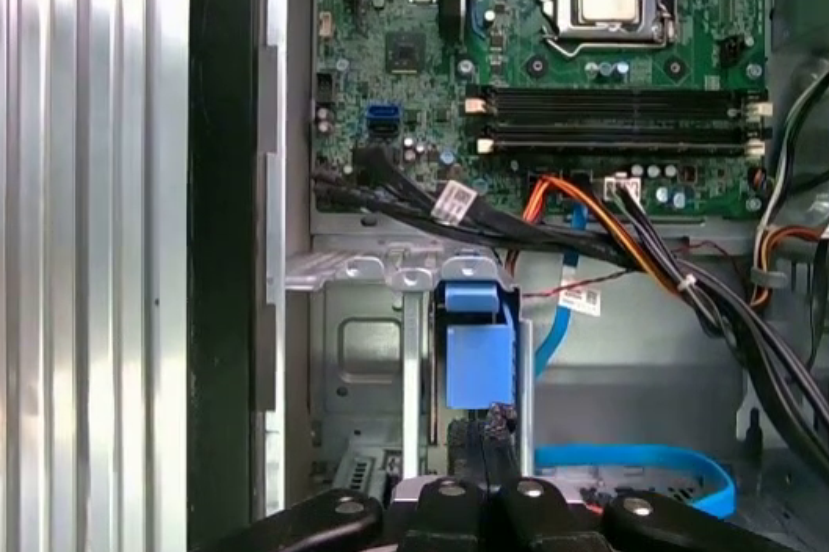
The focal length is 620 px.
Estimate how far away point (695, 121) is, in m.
0.328
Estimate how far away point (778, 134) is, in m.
0.341
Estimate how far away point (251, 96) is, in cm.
17.7
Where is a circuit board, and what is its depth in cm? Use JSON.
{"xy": [450, 24], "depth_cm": 27.8}
